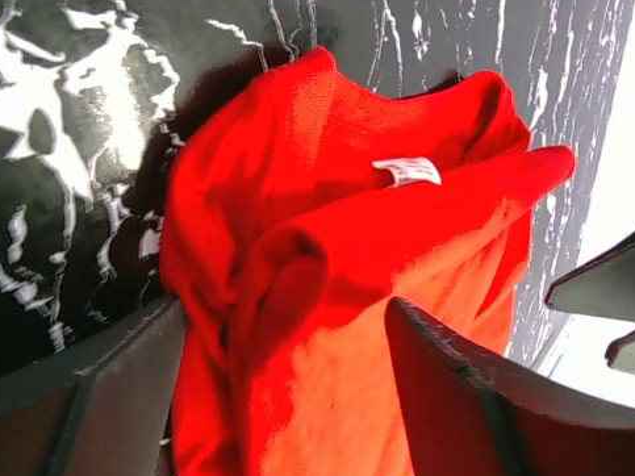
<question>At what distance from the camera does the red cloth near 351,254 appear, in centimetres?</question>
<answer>14.4 centimetres</answer>
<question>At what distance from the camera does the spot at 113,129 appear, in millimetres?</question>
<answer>119 millimetres</answer>
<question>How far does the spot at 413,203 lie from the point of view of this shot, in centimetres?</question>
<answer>17.5 centimetres</answer>
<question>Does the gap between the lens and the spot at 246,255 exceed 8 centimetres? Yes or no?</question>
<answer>yes</answer>
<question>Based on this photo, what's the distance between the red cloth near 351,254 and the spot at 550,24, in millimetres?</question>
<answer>290 millimetres</answer>
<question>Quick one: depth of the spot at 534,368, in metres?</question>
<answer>0.643 metres</answer>
